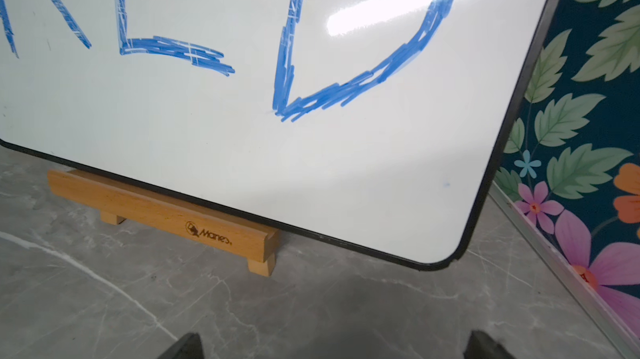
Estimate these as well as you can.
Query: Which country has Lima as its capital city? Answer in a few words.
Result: Peru
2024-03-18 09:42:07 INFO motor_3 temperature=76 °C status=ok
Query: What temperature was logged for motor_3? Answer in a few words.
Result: 76 °C
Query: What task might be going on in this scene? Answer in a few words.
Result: Possibly erasing or writing on a board
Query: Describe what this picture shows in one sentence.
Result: A whiteboard with thick blue marker strokes and a black border rests near a wooden piece on a grey marble-patterned surface, with a floral-patterned backdrop on the right.
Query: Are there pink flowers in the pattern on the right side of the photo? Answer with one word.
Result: Yes
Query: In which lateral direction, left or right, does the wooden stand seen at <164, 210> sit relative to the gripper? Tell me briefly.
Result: Left, judging by the image.
